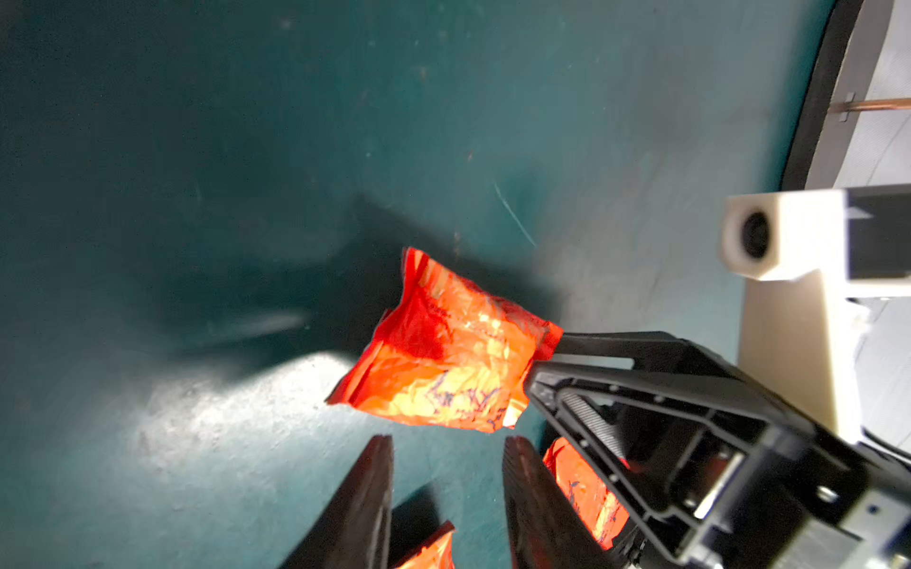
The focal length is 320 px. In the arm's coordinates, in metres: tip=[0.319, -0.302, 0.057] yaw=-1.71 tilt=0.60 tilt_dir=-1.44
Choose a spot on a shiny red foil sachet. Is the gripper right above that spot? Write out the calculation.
Shiny red foil sachet: pixel (446, 352)
Spot straight below the gripper: (424, 420)
Error right in the image: about 0.010 m
Error up in the image: about 0.022 m
Image right, in the arm's axes = (cos(yaw), sin(yaw)) = (cos(-1.71), sin(-1.71)) = (-0.139, -0.990)
Image up, in the arm's axes = (-sin(yaw), cos(yaw)) = (0.990, -0.139)
Move = error right * image right + error up * image up = 0.010 * (-0.139, -0.990) + 0.022 * (0.990, -0.139) = (0.020, -0.013) m
Goal = tip + move = (0.319, -0.302) + (0.020, -0.013) = (0.339, -0.315) m
Length of the move = sqrt(0.020^2 + (-0.013)^2) = 0.024 m
Lined up (within 0.02 m)? 0.024 >= 0.02, so no
